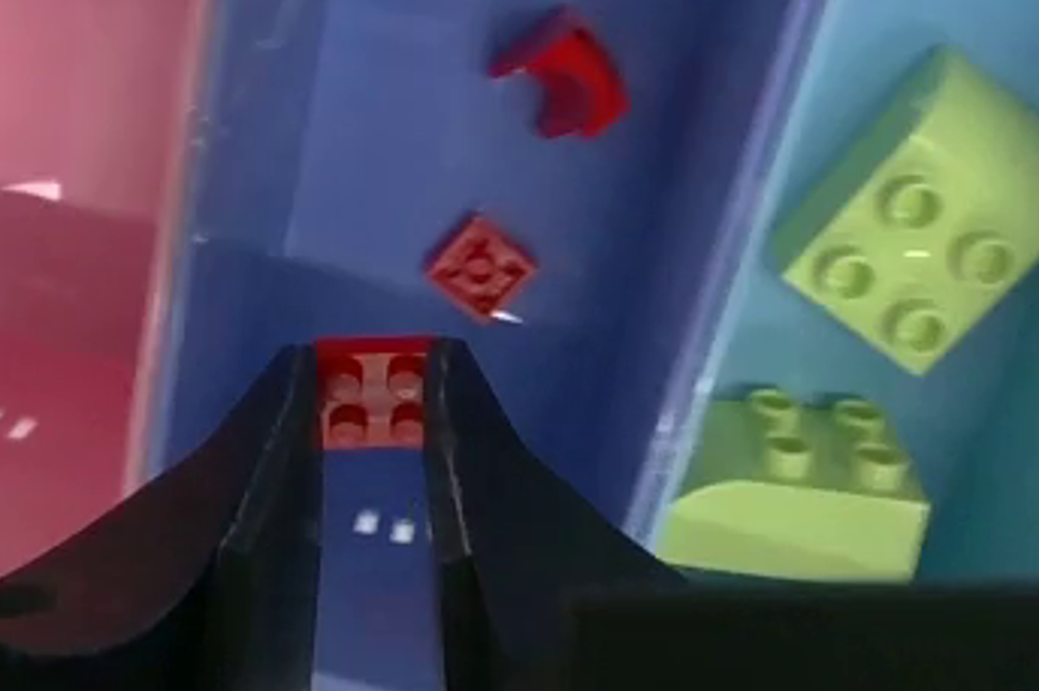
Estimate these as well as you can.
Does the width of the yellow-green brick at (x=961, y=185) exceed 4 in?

No.

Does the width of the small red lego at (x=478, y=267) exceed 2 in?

No.

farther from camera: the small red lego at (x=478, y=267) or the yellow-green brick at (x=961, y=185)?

The small red lego.

